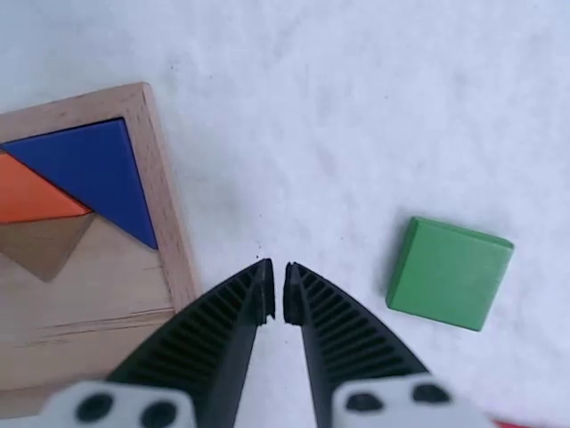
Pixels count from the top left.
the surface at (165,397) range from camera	72 millimetres
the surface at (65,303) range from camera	164 millimetres
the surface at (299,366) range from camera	167 millimetres
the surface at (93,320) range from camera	165 millimetres
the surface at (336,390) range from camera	78 millimetres
